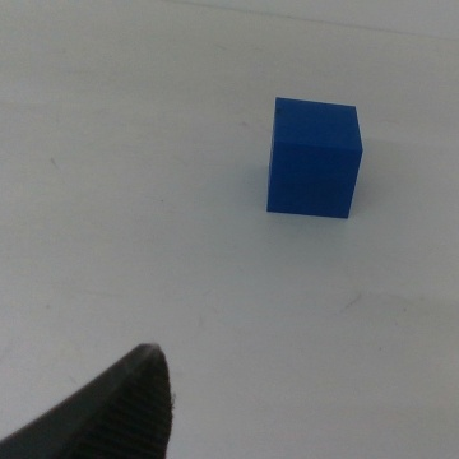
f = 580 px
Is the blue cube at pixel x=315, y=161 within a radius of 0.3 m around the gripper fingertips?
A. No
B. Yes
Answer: B
